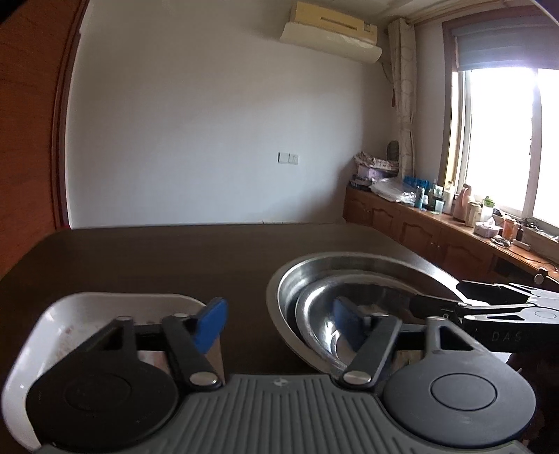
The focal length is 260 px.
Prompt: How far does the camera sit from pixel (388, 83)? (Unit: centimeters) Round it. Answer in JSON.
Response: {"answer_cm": 191}

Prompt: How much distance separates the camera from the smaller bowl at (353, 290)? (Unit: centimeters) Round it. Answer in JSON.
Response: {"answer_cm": 20}

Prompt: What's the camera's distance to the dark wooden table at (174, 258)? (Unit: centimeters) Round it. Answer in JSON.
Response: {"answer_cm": 32}

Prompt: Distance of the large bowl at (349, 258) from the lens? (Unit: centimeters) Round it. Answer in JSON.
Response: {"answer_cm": 21}

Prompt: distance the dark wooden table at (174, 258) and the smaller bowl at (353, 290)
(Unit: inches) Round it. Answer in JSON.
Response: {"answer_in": 9}

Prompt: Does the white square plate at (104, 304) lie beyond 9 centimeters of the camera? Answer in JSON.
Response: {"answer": true}

